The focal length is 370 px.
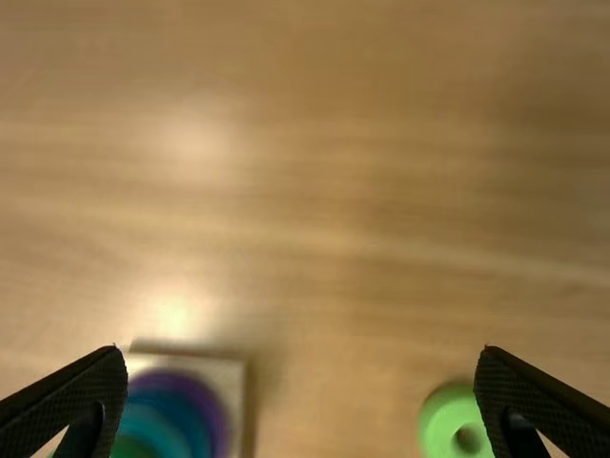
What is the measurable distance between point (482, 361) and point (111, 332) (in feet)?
0.80

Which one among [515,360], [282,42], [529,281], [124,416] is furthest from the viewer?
[282,42]

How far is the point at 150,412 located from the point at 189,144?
0.17 metres

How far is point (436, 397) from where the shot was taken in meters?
0.23

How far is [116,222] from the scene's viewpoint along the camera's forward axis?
25.9cm

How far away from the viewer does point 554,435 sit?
65 millimetres

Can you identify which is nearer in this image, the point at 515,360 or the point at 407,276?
the point at 515,360

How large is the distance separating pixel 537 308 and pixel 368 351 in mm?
111

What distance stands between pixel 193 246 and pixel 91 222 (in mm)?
76

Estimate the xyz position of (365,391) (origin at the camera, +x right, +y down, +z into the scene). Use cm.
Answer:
(4.3, 10.5, 23.9)

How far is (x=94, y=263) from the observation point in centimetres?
25.8

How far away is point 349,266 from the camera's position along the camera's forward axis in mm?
245

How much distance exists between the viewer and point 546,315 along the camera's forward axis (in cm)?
23.4

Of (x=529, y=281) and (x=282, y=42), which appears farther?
(x=282, y=42)

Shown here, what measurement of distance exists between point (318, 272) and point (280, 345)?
55 mm

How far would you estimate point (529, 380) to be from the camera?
0.07 m

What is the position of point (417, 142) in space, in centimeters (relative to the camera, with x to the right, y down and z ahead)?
(7.9, -5.9, 24.6)

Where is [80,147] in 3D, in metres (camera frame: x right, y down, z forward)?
(-0.157, -0.060, 0.264)

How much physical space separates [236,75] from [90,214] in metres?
0.14

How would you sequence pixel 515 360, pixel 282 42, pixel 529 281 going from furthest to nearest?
1. pixel 282 42
2. pixel 529 281
3. pixel 515 360

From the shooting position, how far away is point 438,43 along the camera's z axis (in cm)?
24.8

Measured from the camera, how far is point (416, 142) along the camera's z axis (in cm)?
24.6

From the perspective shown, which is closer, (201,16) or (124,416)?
(124,416)
